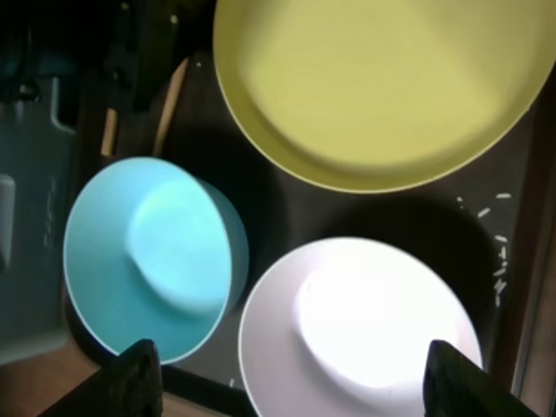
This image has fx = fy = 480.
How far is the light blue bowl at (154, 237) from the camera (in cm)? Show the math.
True size ≈ 11.3 cm
Edge pixels: (70, 216), (227, 307)
Size in pixels = sqrt((227 - 70)^2 + (307 - 216)^2) = 181 px
Distance from the camera = focal length * true size / size in pixels = 480 * 11.3 / 181 = 30.0 cm
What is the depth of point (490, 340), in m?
0.251
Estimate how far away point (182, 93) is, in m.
0.318
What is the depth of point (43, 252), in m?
0.332
